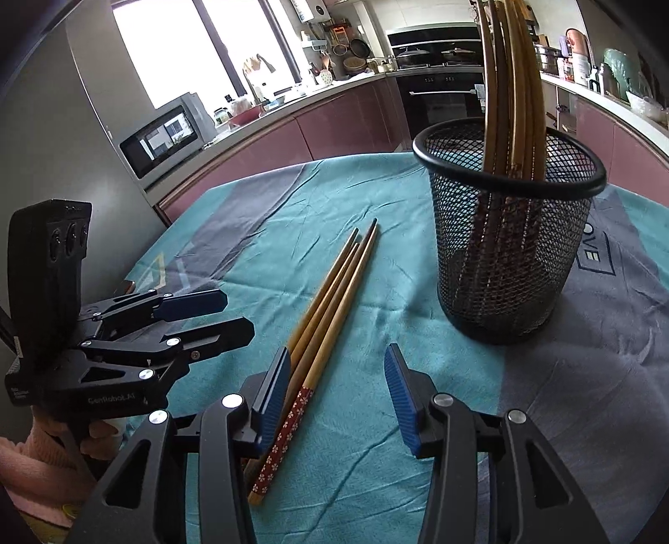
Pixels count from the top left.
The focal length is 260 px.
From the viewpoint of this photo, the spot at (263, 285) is 0.21 metres away.
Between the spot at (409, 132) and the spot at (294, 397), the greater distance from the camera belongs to the spot at (409, 132).
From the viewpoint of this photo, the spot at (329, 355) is 0.14 metres away.
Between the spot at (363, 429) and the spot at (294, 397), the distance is 0.04 metres.
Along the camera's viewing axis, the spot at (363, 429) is 0.11 metres out.
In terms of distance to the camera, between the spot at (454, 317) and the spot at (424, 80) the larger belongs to the spot at (424, 80).
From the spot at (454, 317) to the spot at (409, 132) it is 2.35 metres.
